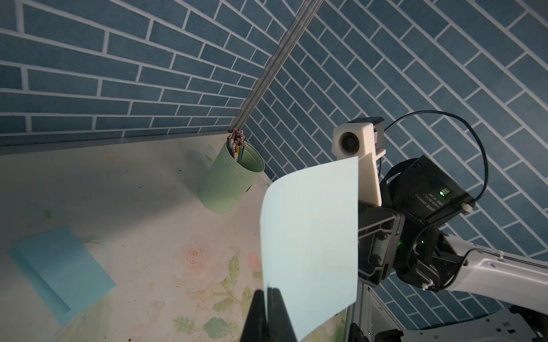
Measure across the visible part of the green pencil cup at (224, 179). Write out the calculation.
Physical span ≈ 18.2 cm
Endpoints: (204, 205), (252, 147)
Span in the image = √((252 − 204)² + (205 − 147)²) = 75 px
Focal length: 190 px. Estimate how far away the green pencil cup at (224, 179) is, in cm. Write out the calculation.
Distance from the camera = focal length × physical span ÷ span in the image = 190 × 18.2 ÷ 75 = 46.1 cm
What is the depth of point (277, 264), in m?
0.10
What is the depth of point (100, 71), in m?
0.34
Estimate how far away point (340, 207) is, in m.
0.13
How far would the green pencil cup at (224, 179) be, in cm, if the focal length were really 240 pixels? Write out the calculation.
Distance from the camera = focal length × physical span ÷ span in the image = 240 × 18.2 ÷ 75 = 58.2 cm
